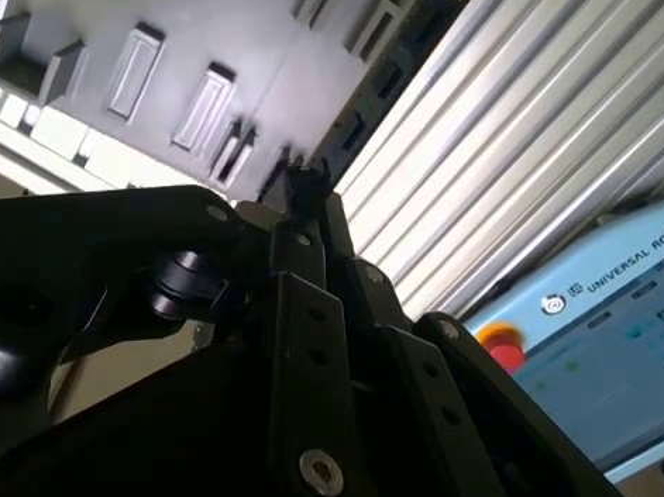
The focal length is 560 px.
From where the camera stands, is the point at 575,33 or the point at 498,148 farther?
the point at 498,148

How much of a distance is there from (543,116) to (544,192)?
0.055 metres

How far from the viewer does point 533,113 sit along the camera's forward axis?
1.198ft

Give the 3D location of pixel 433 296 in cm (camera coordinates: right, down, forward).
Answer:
(7.7, 3.6, 43.5)

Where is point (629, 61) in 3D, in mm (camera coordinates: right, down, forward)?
(182, -115, 352)

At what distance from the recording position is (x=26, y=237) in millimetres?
78

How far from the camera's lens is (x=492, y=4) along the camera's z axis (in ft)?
1.081

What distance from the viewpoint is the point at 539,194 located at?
395 mm

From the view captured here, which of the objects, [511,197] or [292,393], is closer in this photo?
[292,393]

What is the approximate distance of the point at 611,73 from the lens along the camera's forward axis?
355 mm

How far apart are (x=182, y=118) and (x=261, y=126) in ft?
0.162

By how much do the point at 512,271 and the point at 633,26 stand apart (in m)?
0.178

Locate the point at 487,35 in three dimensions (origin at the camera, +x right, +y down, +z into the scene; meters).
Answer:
(0.093, -0.128, 0.338)

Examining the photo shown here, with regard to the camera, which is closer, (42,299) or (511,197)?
(42,299)

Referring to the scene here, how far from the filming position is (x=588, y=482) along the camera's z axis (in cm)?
8.8

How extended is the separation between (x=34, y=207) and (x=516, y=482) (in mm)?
87

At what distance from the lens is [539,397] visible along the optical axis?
1.481ft

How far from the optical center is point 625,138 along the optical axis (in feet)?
1.240

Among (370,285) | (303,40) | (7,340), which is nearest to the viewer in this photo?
(7,340)

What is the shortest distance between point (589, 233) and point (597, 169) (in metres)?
0.043

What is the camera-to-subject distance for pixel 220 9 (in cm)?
31.2

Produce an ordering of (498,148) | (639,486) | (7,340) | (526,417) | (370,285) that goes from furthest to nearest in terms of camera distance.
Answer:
(639,486) → (498,148) → (370,285) → (526,417) → (7,340)

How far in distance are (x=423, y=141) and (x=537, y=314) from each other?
149mm
